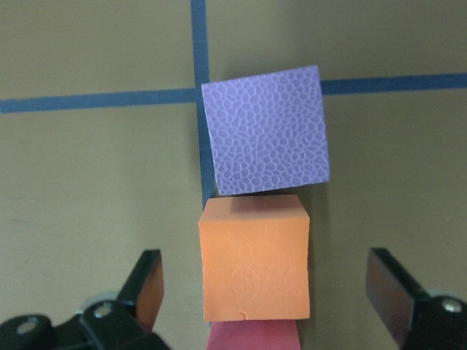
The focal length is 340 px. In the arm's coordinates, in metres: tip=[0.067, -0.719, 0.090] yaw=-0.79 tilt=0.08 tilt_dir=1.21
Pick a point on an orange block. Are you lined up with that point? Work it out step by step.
Orange block: at (253, 237)
Going straight down, the gripper lands at: (263, 237)
Offset right in the picture ≈ -0.005 m
Offset up in the picture ≈ 0.001 m
Picture right, in the arm's axes = (cos(yaw), sin(yaw)) = (cos(-0.79), sin(-0.79)) = (0.704, -0.710)
Picture up, in the arm's axes = (-sin(yaw), cos(yaw)) = (0.710, 0.704)
Move = offset right * picture right + offset up * picture up = -0.005 * (0.704, -0.710) + 0.001 * (0.710, 0.704) = (-0.003, 0.004) m
Target = tip + move = (0.067, -0.719) + (-0.003, 0.004) = (0.064, -0.715) m
Distance to move = sqrt((-0.003)^2 + 0.004^2) = 0.005 m
Lined up (within 0.02 m)? 0.005 < 0.02, so yes
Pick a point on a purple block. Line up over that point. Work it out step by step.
Purple block: at (265, 118)
Going straight down, the gripper lands at: (263, 237)
Offset right in the picture ≈ 0.002 m
Offset up in the picture ≈ 0.064 m
Picture right, in the arm's axes = (cos(yaw), sin(yaw)) = (cos(-0.79), sin(-0.79)) = (0.704, -0.710)
Picture up, in the arm's axes = (-sin(yaw), cos(yaw)) = (0.710, 0.704)
Move = offset right * picture right + offset up * picture up = 0.002 * (0.704, -0.710) + 0.064 * (0.710, 0.704) = (0.047, 0.044) m
Target = tip + move = (0.067, -0.719) + (0.047, 0.044) = (0.114, -0.675) m
Distance to move = sqrt(0.047^2 + 0.044^2) = 0.064 m
Lined up already (within 0.02 m)? 0.064 >= 0.02, so no
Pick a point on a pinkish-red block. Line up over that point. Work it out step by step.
Pinkish-red block: at (274, 335)
Going straight down, the gripper lands at: (263, 237)
Offset right in the picture ≈ 0.007 m
Offset up in the picture ≈ -0.076 m
Picture right, in the arm's axes = (cos(yaw), sin(yaw)) = (cos(-0.79), sin(-0.79)) = (0.704, -0.710)
Picture up, in the arm's axes = (-sin(yaw), cos(yaw)) = (0.710, 0.704)
Move = offset right * picture right + offset up * picture up = 0.007 * (0.704, -0.710) + (-0.076) * (0.710, 0.704) = (-0.049, -0.058) m
Target = tip + move = (0.067, -0.719) + (-0.049, -0.058) = (0.018, -0.777) m
Distance to move = sqrt((-0.049)^2 + (-0.058)^2) = 0.076 m
Lined up already (within 0.02 m)? 0.076 >= 0.02, so no
